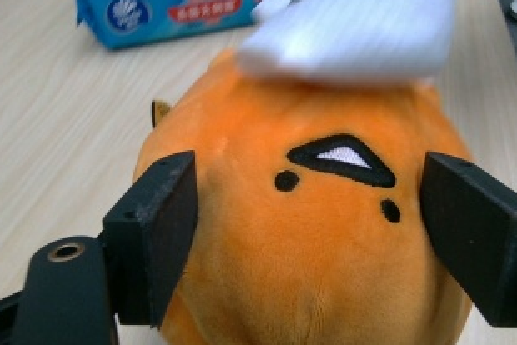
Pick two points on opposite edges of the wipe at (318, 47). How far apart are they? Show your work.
Real span ≈ 5.9 cm
Endpoints: (242, 68), (454, 11)
Apparent span = √((454 − 242)² + (68 − 11)²) = 220 px
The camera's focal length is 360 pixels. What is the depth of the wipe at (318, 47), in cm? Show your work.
Distance = focal length × real span ÷ apparent span = 360 × 5.9 ÷ 220 = 9.7 cm
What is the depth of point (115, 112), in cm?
25.9
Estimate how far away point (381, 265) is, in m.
0.078
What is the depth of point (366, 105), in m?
0.094
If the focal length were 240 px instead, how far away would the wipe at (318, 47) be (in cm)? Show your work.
Distance = focal length × real span ÷ apparent span = 240 × 5.9 ÷ 220 = 6.4 cm
